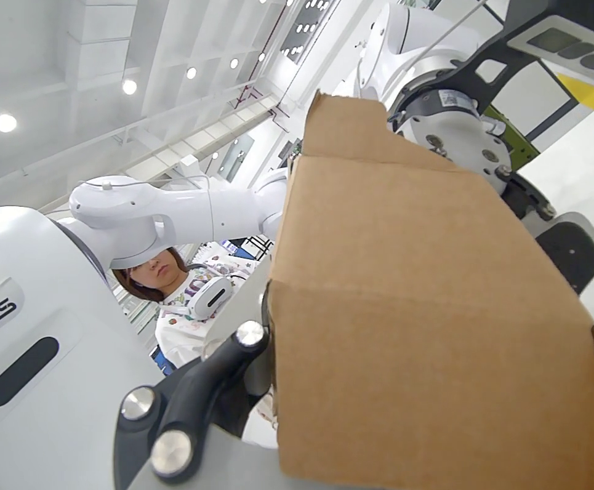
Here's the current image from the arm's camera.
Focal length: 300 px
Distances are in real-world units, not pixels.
The straight-line distance between pixel (434, 364) and pixel (126, 143) is 6.11 m.
Pixel (434, 364) appears at a camera distance of 0.06 m.
The distance between the camera and pixel (58, 5) comes out to 3.42 m.
Looking at pixel (1, 144) and pixel (559, 246), what sits nearer the lens is pixel (559, 246).
